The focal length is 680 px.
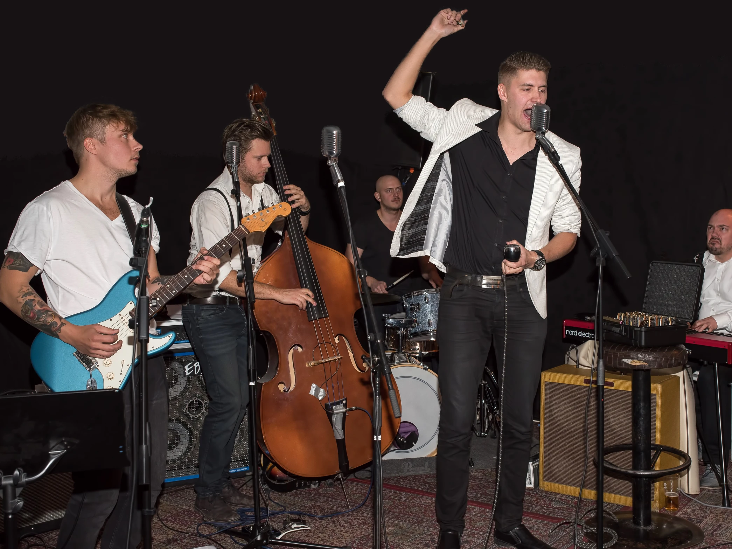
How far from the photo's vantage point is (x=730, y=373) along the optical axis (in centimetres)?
442

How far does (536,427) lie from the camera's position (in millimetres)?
5470

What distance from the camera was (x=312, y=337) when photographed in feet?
11.7

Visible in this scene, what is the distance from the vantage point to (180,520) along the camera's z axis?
12.0 feet

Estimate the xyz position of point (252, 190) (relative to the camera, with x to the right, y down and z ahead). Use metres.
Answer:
(-0.65, -0.48, 3.88)

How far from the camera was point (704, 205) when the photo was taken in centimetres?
501

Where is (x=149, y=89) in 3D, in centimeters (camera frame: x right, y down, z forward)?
(-138, -118, 436)

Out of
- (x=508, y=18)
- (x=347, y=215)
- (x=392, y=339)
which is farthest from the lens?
(x=508, y=18)

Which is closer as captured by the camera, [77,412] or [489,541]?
[77,412]

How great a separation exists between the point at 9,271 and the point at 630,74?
4582mm

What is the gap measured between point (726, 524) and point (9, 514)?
10.9 ft

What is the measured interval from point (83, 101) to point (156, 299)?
6.19ft

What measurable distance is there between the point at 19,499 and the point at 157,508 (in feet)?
6.55

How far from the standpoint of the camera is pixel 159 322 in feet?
13.3

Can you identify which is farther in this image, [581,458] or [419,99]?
[581,458]

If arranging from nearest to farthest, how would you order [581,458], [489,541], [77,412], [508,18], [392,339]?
[77,412] < [489,541] < [581,458] < [392,339] < [508,18]

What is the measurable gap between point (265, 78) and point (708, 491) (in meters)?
4.02

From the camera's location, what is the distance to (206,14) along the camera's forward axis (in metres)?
4.65

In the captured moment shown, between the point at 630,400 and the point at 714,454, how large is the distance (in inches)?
45.1

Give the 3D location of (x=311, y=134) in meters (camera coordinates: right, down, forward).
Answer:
(-0.42, -1.09, 5.30)

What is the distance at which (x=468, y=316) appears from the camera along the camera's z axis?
2941 millimetres

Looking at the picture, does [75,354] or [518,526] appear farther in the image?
[518,526]

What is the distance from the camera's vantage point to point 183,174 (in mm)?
4580
